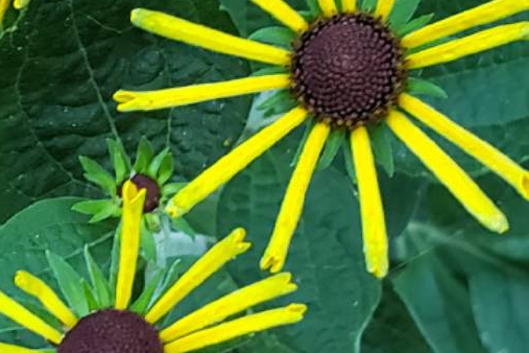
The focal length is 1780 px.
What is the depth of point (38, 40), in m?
0.26
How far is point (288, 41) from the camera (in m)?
0.26
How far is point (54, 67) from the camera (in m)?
0.27
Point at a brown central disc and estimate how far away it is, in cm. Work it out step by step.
Pixel: (347, 70)
Edges: (290, 71), (405, 69)
Size in the image = sqrt((405 - 290)**2 + (71 - 69)**2) = 115 px
Physical size ~ 1.6 cm
Depth = focal length * physical size / size in the image = 1780 * 1.6 / 115 = 24.8 cm
